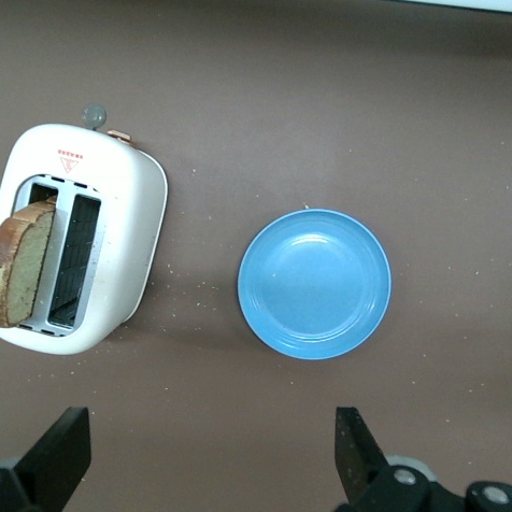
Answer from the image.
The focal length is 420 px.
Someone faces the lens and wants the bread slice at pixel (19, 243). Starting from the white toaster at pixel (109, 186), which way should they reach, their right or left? right
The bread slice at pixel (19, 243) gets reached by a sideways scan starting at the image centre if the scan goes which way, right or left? left
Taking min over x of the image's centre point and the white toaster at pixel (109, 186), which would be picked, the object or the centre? the object
